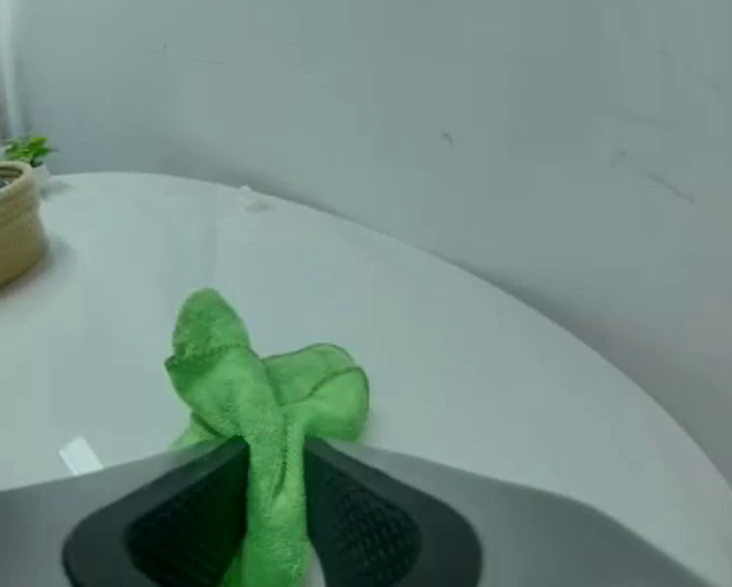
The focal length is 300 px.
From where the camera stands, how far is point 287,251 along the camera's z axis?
0.29 meters

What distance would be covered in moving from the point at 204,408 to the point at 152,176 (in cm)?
45.9

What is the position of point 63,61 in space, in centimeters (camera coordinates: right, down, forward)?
(-89.6, -77.5, 50.2)

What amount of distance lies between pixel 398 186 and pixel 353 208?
0.06 m

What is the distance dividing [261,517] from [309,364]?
7.0 cm

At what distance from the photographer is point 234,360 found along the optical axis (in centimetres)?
11.6

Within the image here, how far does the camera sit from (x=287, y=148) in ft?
1.23

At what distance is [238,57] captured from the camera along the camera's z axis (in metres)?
0.33

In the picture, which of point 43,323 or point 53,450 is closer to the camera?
point 53,450

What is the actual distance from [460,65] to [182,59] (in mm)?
438

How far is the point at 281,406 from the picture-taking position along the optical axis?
0.12m

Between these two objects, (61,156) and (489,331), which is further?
(61,156)

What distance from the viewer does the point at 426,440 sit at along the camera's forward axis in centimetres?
16.8

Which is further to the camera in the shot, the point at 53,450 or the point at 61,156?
the point at 61,156

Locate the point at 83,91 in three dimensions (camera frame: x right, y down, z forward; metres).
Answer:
(-0.755, -0.599, 0.517)

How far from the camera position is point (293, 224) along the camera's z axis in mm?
340

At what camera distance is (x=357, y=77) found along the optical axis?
0.30m

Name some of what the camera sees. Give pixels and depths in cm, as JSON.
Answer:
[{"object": "tabletop", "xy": [31, 388], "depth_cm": 10.1}, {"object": "cloth", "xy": [259, 428], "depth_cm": 10.3}]
